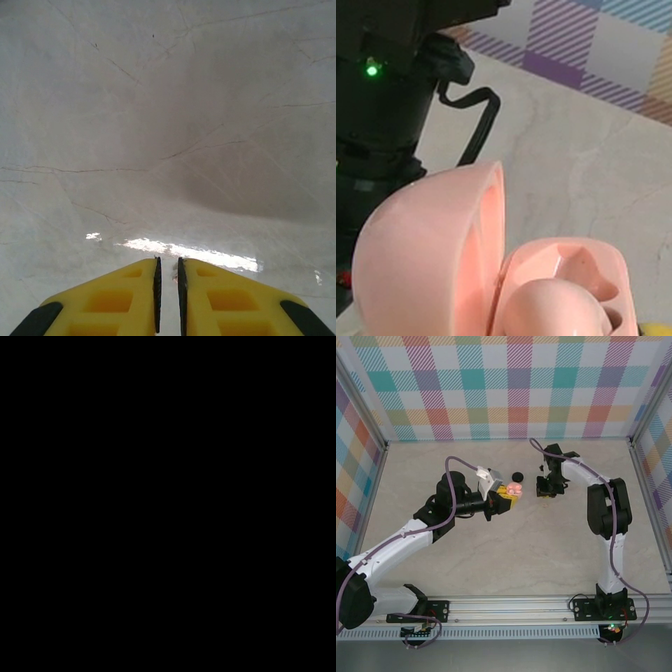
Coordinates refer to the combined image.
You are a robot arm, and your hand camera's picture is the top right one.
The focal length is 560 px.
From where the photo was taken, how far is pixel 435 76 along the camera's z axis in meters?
0.273

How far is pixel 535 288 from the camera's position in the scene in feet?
0.229

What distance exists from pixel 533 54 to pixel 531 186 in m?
0.289

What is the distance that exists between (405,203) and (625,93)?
0.700 meters

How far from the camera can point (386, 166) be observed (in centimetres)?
29.4

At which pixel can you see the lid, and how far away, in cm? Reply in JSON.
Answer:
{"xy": [421, 276], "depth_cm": 6.2}

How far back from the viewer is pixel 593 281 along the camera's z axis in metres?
0.089

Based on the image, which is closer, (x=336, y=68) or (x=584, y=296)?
(x=584, y=296)

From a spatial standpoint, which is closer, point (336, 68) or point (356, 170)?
point (336, 68)

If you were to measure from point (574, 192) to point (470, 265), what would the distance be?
0.478 metres

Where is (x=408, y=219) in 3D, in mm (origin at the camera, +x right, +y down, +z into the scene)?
(-11, 6, 68)

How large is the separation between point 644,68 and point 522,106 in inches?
7.22

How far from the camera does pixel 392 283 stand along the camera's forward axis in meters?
0.064

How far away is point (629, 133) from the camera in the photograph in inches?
24.89

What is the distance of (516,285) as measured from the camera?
0.281ft

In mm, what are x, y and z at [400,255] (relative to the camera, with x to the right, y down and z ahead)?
(-11, 10, 65)

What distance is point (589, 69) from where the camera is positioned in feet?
2.448

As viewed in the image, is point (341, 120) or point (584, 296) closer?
point (584, 296)
